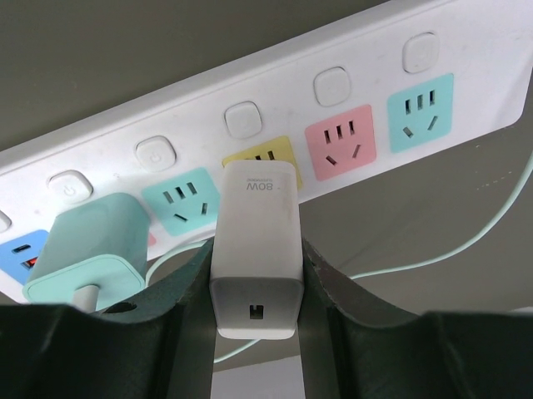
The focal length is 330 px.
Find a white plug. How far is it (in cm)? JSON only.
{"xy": [256, 286], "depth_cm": 11.0}
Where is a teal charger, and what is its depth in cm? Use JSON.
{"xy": [97, 243], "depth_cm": 12.8}
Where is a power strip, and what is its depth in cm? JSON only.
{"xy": [405, 79], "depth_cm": 15.0}
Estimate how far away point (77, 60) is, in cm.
14.4
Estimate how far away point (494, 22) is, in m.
0.142
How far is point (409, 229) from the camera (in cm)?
25.9
